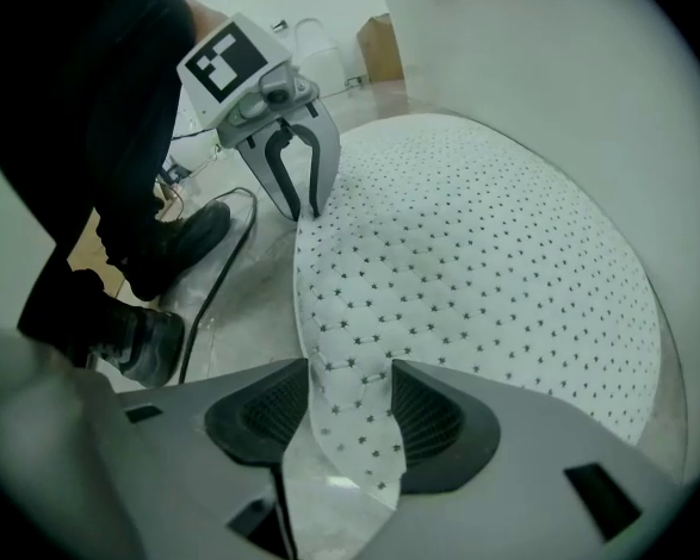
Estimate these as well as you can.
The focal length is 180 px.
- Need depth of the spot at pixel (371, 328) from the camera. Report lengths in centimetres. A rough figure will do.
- Maybe 13 centimetres.
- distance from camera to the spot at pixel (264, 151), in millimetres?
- About 142 millimetres.
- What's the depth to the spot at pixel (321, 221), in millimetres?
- I'd say 183 millimetres.
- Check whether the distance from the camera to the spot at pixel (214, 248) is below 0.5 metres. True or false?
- true
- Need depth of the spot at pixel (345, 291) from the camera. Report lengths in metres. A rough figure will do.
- It's about 0.14 metres away.
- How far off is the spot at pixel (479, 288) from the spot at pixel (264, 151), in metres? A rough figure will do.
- 0.23 metres or so.
